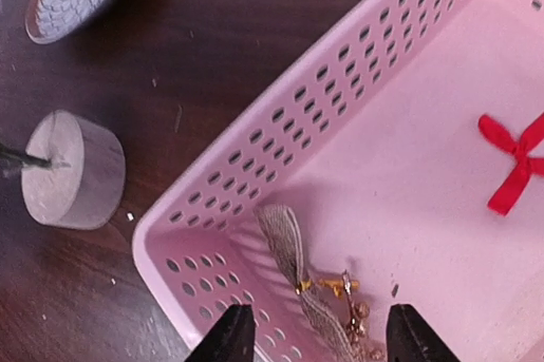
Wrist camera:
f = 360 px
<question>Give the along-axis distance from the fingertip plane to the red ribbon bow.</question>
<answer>~0.126 m.</answer>
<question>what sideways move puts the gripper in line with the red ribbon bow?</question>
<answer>Right: 0.112 m.</answer>
